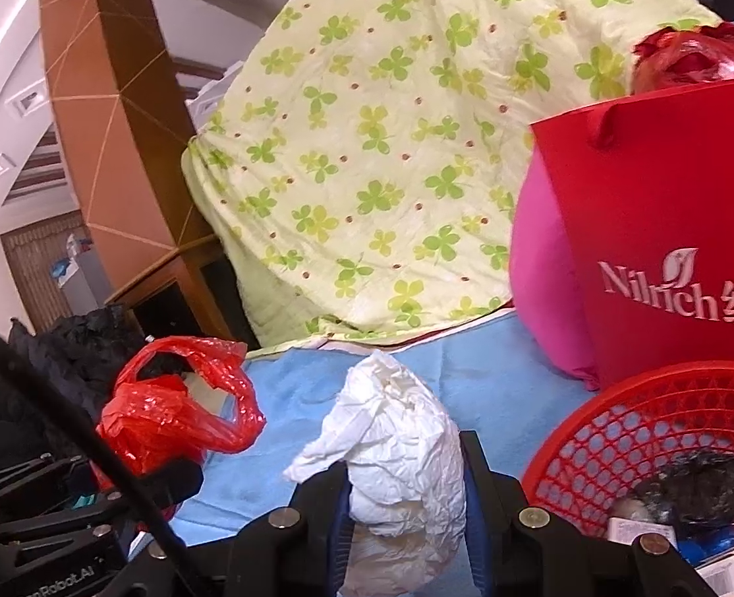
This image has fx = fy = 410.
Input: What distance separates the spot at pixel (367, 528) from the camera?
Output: About 9.2 centimetres
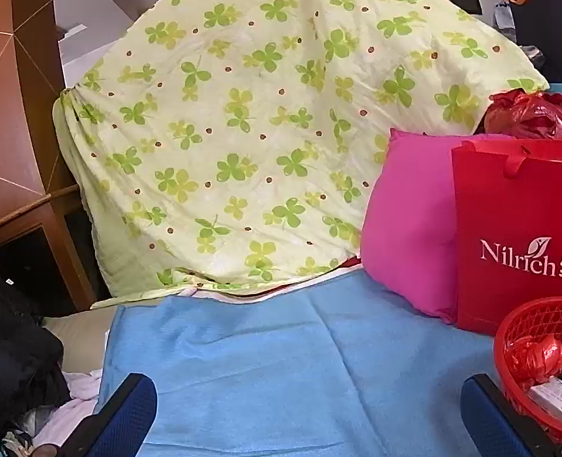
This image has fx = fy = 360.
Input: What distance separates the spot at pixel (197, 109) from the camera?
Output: About 111.8 centimetres
